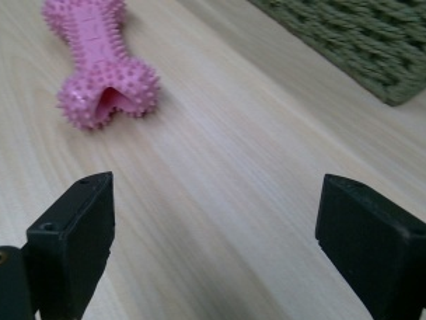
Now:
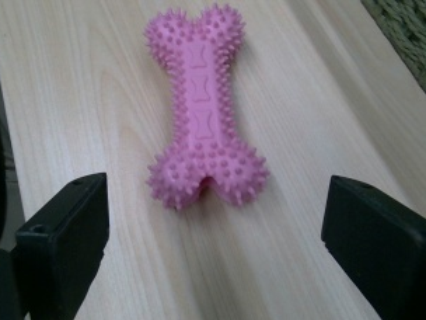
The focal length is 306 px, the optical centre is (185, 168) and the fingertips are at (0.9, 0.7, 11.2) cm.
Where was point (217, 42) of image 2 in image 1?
[102, 4]
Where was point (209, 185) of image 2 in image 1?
[115, 106]
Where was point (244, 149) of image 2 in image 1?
[133, 61]
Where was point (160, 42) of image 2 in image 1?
[54, 12]
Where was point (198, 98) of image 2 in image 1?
[90, 38]
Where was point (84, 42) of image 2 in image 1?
out of view
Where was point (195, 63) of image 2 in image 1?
[85, 18]
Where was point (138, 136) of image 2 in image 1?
[50, 93]
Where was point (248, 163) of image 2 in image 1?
[138, 68]
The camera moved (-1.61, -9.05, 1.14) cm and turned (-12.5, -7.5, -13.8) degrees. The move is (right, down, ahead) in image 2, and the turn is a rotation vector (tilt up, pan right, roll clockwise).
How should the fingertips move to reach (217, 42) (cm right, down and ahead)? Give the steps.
In image 1: (102, 4)
Lens distortion: small
With the camera's turn undone = (102, 4) rotated by (12.5, 7.5, 13.8) degrees = (189, -103)
Shift in y = -103 − 42 = -145 px
Pixels from centre = -103 − 168 = -271 px
Depth = (focal length × move down − pixels from centre × move ahead) ÷ shift = (306 × (-9.05) − (-271) × 1.14) ÷ (-145) = (-2769.3 − (-308.94)) ÷ (-145) = -2460.36 ÷ (-145) = 17.0 cm
Right of the camera = (x − centre x) × depth ÷ focal length = (217 − 185) × 17.0 ÷ 306 = 1.8 cm
Down from the camera = (y − centre y) × depth ÷ focal length = (42 − 168) × 17.0 ÷ 306 = -7.0 cm
From the fingertips = (right, down, depth) − fingertips = (1.8, -7.0, 17.0) − (0.9, 0.7, 11.2) = (0.9, -7.7, 5.8) cm
Between the fingers? no
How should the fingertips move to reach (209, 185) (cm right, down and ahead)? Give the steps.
In image 1: (115, 106)
Lens distortion: small
With the camera's turn undone = (115, 106) rotated by (12.5, 7.5, 13.8) degrees = (178, 23)
Shift in y = 23 − 185 = -162 px
Pixels from centre = 23 − 168 = -145 px
Depth = (focal length × move down − pixels from centre × move ahead) ÷ shift = (306 × (-9.05) − (-145) × 1.14) ÷ (-162) = (-2769.3 − (-165.3)) ÷ (-162) = -2604 ÷ (-162) = 16.1 cm
Right of the camera = (x − centre x) × depth ÷ focal length = (209 − 185) × 16.1 ÷ 306 = 1.3 cm
Down from the camera = (y − centre y) × depth ÷ focal length = (185 − 168) × 16.1 ÷ 306 = 0.9 cm
From the fingertips = (right, down, depth) − fingertips = (1.3, 0.9, 16.1) − (0.9, 0.7, 11.2) = (0.4, 0.2, 4.9) cm
Between the fingers? no
